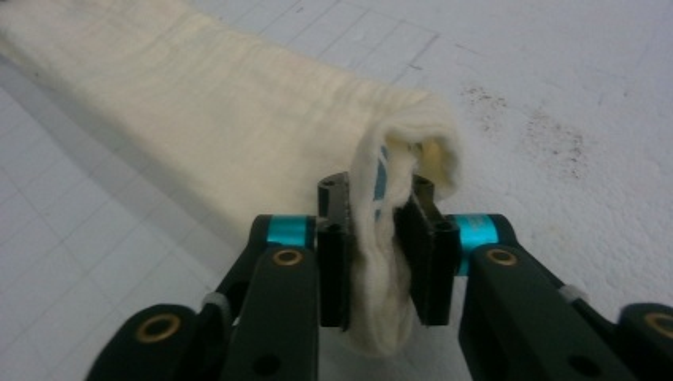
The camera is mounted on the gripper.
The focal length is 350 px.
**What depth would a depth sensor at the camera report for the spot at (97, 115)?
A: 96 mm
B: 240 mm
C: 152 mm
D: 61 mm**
C

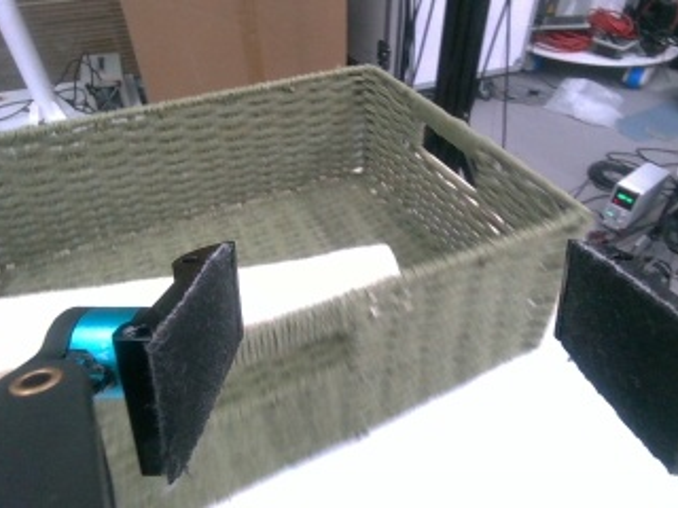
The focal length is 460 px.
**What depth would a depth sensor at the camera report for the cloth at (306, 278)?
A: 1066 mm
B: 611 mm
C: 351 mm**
C

